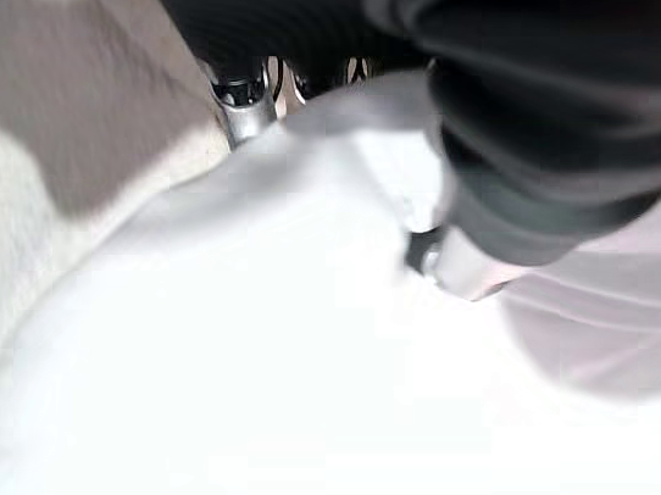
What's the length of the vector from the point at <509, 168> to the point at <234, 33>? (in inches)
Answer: roughly 2.7 inches
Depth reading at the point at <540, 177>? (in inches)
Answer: Roughly 2.6 inches.
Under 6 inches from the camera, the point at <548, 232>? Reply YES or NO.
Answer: YES
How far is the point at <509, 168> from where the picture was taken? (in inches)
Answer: 2.7 inches, roughly.
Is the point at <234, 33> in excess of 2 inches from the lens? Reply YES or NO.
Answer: YES
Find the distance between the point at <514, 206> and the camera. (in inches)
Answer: I'd say 3.0 inches.
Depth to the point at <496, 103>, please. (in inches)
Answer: I'd estimate 2.5 inches.
